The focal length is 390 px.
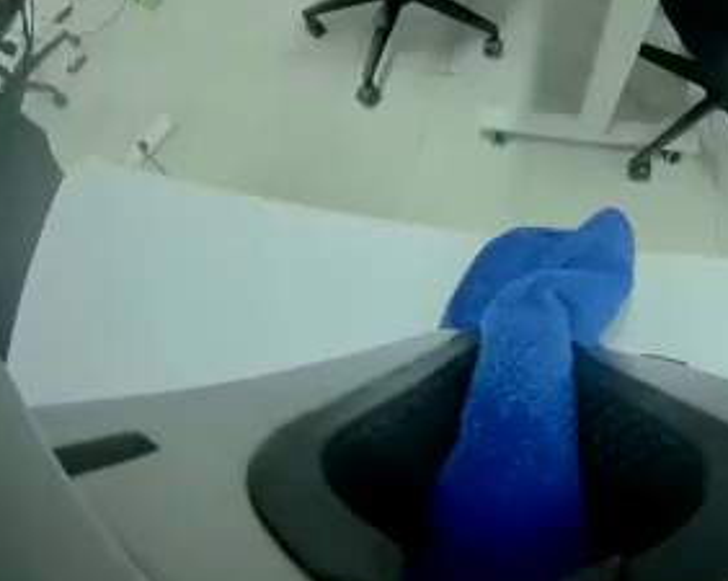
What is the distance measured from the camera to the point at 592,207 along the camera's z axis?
2.668 ft

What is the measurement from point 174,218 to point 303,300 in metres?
0.087

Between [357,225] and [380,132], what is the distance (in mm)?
943

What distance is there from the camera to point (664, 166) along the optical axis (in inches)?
29.32

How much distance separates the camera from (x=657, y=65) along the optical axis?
75.1cm

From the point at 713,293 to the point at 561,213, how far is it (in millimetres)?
813

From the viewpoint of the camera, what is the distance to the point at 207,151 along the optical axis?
48.49 inches

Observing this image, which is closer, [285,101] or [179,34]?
[285,101]

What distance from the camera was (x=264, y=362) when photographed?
18.2 centimetres

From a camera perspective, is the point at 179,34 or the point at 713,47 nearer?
the point at 713,47

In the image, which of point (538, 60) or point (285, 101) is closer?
point (538, 60)

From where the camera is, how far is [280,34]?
1220mm

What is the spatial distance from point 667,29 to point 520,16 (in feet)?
1.625

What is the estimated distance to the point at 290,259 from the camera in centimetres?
18.4

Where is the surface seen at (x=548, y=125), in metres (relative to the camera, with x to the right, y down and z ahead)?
(0.428, -0.384, 0.807)

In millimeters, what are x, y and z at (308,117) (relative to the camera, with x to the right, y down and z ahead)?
(-186, -484, 1120)

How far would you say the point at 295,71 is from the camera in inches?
45.92

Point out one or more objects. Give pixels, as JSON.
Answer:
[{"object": "bunched blue cloth", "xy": [533, 324]}]
